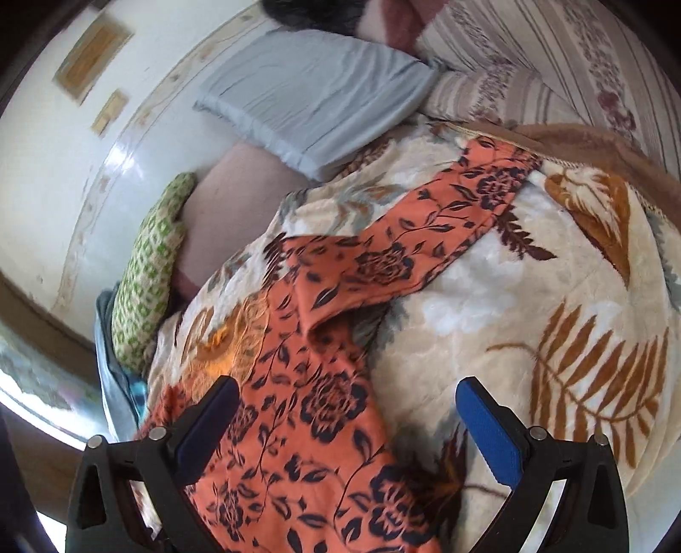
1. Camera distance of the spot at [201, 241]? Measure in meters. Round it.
The depth is 0.59 meters.
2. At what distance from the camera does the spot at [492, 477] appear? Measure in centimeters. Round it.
Approximately 13 centimeters.
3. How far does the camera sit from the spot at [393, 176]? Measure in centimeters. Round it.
Depth: 39 centimeters.
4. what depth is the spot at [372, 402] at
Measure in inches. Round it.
It's about 8 inches away.
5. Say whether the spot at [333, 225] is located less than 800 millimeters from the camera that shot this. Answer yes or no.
Yes.
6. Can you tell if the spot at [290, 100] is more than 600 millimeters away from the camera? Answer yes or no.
No.
